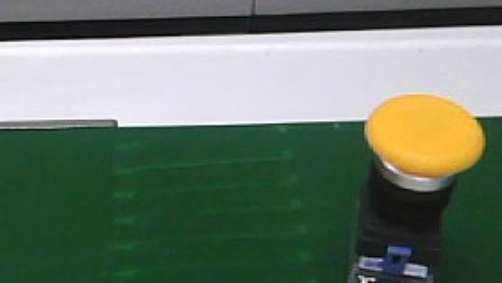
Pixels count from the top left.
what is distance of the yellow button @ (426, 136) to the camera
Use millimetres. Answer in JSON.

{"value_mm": 307}

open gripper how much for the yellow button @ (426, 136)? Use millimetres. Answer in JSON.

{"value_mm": 38}

